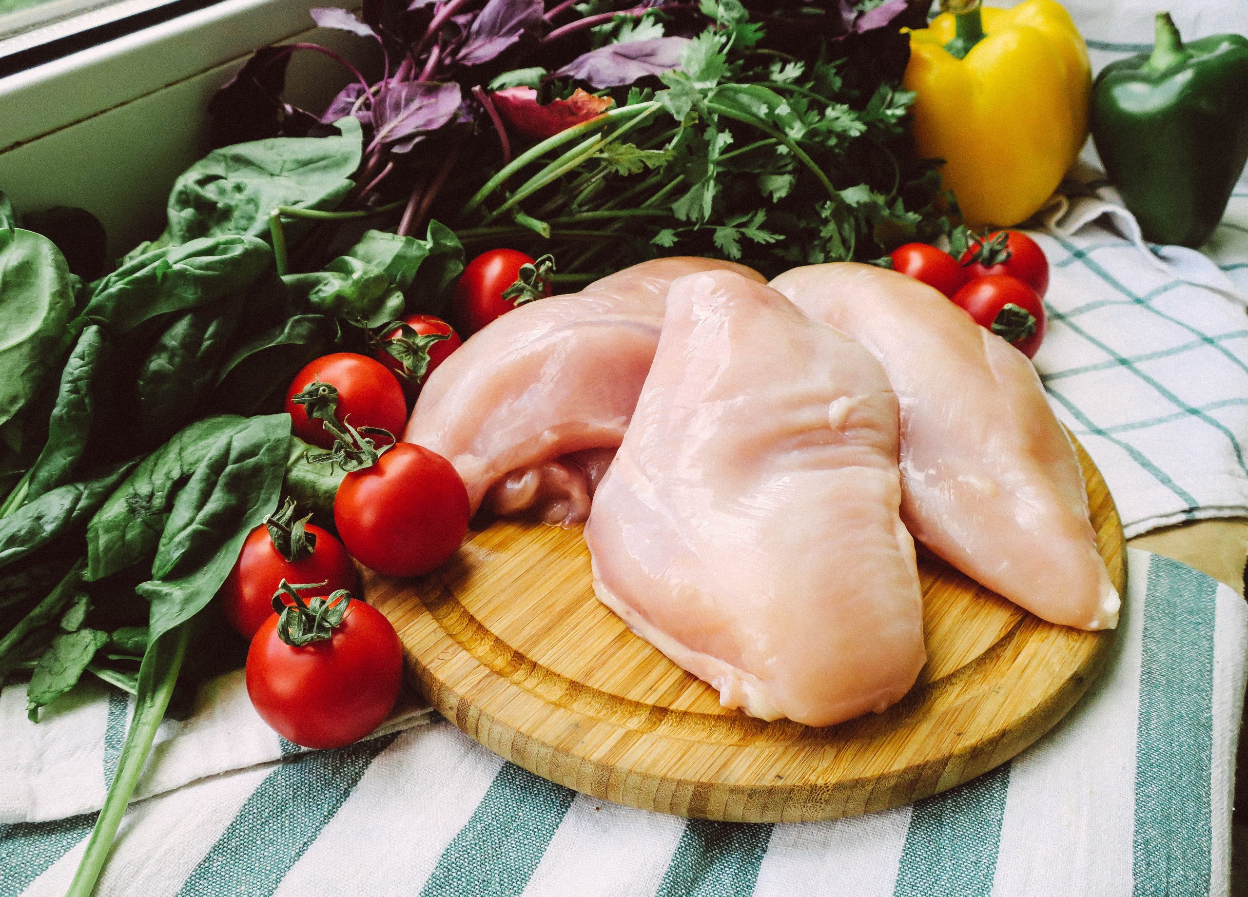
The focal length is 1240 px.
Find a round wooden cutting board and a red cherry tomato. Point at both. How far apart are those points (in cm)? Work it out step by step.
Round wooden cutting board: at (678, 729), depth ≈ 35.5 cm
Red cherry tomato: at (327, 679), depth ≈ 34.3 cm
Difference across the image ≈ 9.9 cm
Depth difference = 35.5 - 34.3 = 1.2 cm
Straight-line distance = √(difference across the image² + depth difference²) = √(9.9² + 1.2²) = 10.0 cm
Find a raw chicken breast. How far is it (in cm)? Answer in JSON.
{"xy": [761, 512], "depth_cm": 36.0}
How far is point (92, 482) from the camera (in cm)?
38.3
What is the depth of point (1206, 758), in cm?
36.1
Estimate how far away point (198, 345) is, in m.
0.396
